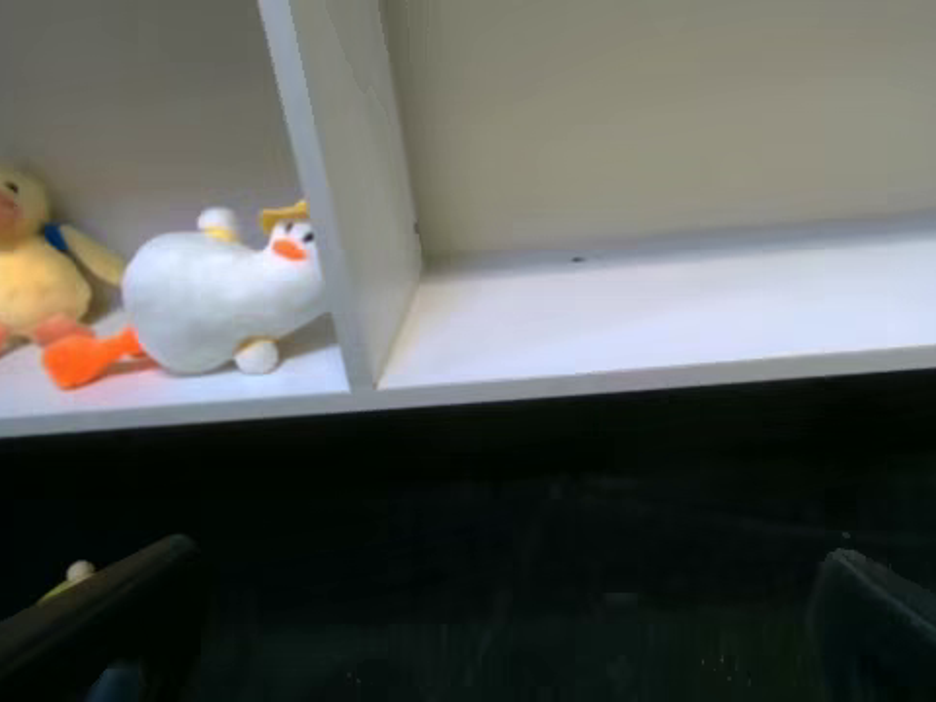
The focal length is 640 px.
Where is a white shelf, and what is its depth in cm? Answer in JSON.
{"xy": [767, 293], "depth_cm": 37.1}
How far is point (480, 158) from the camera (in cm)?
45.2
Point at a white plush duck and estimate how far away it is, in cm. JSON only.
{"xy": [211, 293], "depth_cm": 32.9}
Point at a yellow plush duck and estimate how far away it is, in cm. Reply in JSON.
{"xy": [8, 254], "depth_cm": 39.9}
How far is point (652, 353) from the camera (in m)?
0.319
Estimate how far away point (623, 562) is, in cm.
31.4
